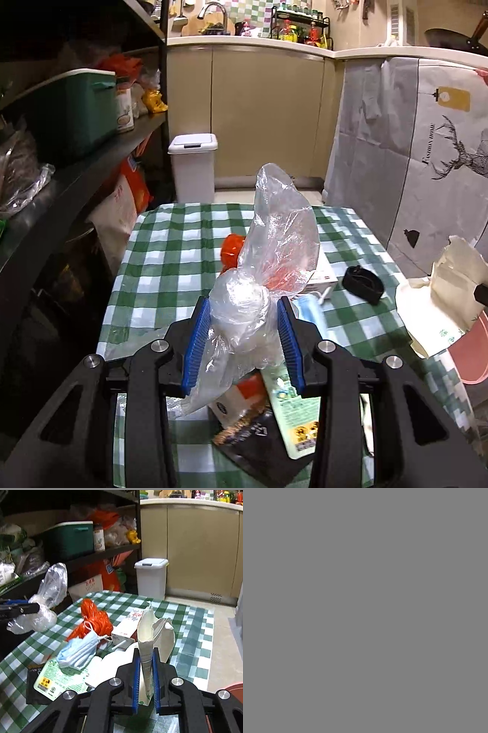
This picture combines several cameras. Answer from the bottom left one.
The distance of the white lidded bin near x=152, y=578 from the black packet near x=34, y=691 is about 91.8 centimetres.
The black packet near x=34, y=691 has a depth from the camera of 22.9 centimetres.
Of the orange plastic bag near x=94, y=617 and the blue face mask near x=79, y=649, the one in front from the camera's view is the blue face mask.
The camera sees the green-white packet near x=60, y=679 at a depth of 23.0 centimetres.
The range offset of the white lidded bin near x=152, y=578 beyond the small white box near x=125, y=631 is 65.0 centimetres.
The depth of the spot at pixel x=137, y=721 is 18.1 centimetres.
